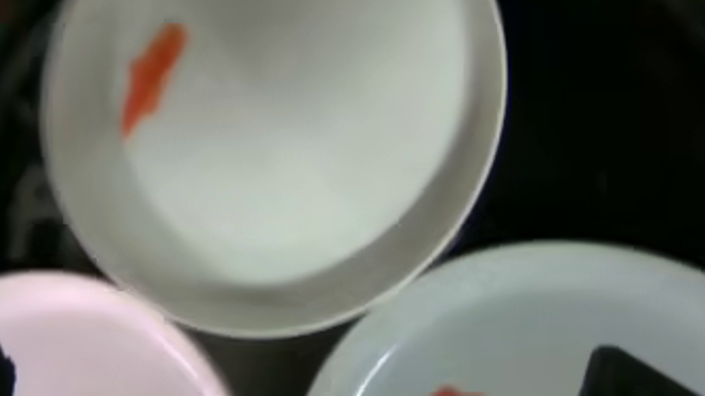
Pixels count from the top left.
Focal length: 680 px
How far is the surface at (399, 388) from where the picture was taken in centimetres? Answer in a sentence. The surface at (399, 388) lies at roughly 24.7 cm from the camera.
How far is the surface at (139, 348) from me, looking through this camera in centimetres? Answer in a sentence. The camera is separated from the surface at (139, 348) by 27.1 cm.
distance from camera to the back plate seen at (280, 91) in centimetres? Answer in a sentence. Looking through the camera, the back plate seen at (280, 91) is about 27.3 cm away.
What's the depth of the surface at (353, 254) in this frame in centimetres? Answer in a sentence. The surface at (353, 254) is at a depth of 26.2 cm.
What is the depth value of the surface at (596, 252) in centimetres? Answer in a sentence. Seen from the camera, the surface at (596, 252) lies at a depth of 21.7 cm.
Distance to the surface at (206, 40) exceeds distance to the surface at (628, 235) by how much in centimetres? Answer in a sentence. From the viewpoint, the surface at (206, 40) is farther than the surface at (628, 235) by approximately 3.9 cm.
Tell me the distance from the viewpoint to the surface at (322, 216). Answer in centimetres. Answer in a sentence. The camera is separated from the surface at (322, 216) by 26.6 cm.
